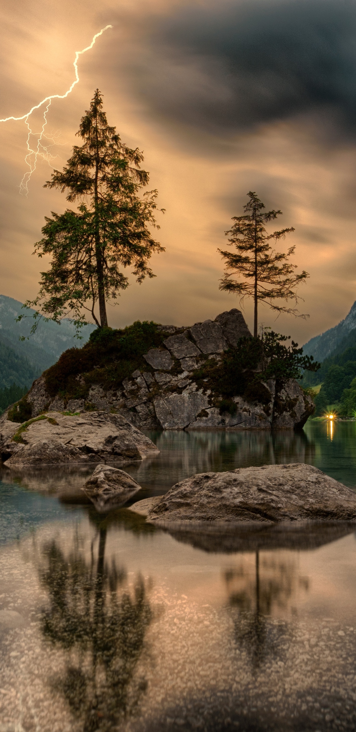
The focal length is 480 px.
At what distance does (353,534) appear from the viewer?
6094 mm

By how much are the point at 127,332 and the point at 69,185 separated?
12.7 m

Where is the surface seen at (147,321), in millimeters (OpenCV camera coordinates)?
(-2417, -3522, 38125)

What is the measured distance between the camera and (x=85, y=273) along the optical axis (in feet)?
123

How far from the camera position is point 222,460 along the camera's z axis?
1383 centimetres

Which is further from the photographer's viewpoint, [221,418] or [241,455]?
[221,418]

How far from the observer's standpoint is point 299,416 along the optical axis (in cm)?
3409

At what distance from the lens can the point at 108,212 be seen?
35.6 m

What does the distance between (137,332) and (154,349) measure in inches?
77.4

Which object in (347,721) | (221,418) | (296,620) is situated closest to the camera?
(347,721)

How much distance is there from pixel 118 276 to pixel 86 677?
3625 centimetres

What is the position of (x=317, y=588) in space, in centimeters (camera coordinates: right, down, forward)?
(120, 192, 413)

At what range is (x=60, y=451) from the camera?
45.0 ft

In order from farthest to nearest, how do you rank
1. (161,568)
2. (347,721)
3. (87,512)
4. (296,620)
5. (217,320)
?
(217,320)
(87,512)
(161,568)
(296,620)
(347,721)

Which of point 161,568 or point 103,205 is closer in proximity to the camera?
point 161,568

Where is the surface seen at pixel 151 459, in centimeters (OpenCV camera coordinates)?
(-82, 287, 1470)

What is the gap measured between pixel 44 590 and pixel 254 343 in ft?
105

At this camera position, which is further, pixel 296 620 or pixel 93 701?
pixel 296 620

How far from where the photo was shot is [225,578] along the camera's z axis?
14.4 ft

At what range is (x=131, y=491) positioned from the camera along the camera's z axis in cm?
917

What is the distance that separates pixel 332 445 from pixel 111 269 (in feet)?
76.4

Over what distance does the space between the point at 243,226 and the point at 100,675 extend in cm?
4265

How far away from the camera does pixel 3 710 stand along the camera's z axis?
101 inches
